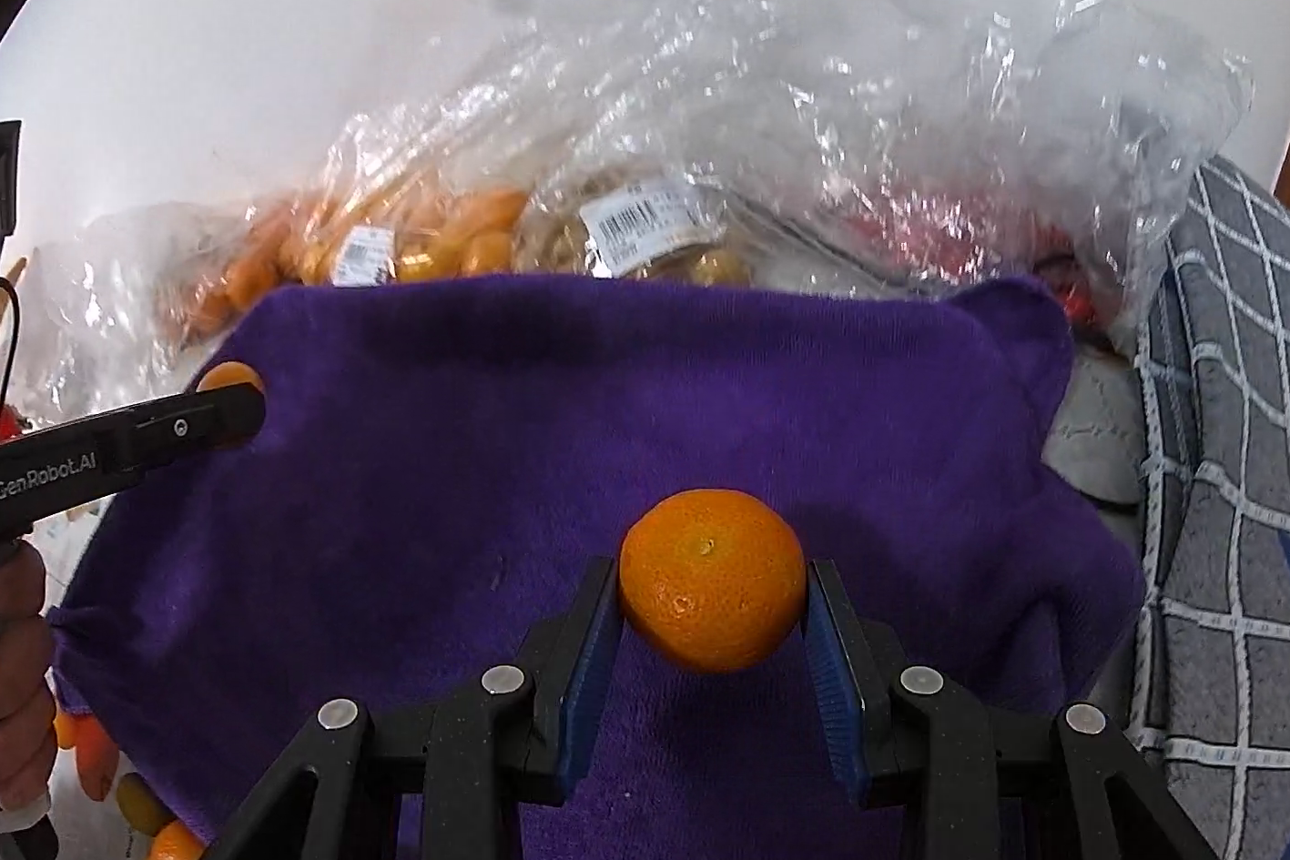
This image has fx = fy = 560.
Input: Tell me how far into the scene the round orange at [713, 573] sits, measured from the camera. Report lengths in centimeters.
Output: 10.5
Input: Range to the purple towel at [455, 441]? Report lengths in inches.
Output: 7.3
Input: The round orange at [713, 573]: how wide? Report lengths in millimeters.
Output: 37
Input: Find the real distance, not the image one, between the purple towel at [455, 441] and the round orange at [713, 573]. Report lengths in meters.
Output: 0.124
